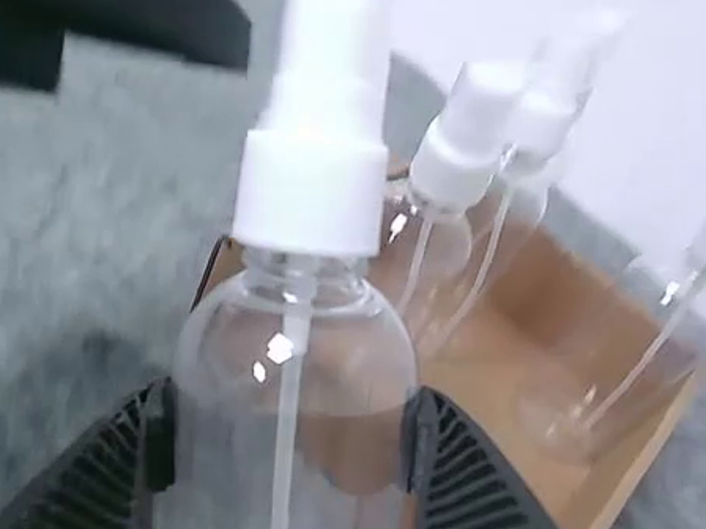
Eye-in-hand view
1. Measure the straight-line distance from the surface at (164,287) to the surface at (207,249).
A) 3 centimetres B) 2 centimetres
A) 3 centimetres
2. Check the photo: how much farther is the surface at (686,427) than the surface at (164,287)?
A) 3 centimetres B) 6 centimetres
B) 6 centimetres
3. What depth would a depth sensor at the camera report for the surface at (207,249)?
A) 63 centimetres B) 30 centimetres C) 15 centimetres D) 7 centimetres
B) 30 centimetres
